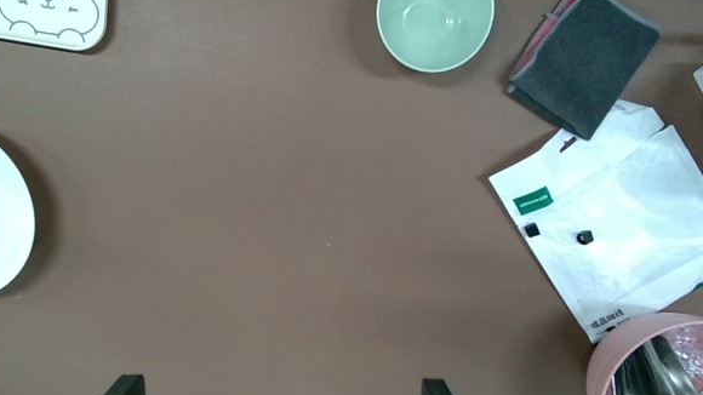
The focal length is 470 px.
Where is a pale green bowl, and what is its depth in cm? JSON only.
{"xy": [434, 4], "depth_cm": 51.8}
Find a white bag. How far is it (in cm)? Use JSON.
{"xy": [621, 189], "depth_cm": 56.3}
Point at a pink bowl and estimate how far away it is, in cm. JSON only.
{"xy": [643, 328], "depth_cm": 53.9}
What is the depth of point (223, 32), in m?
0.54
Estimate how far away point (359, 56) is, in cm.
54.2
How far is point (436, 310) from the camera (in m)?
0.60
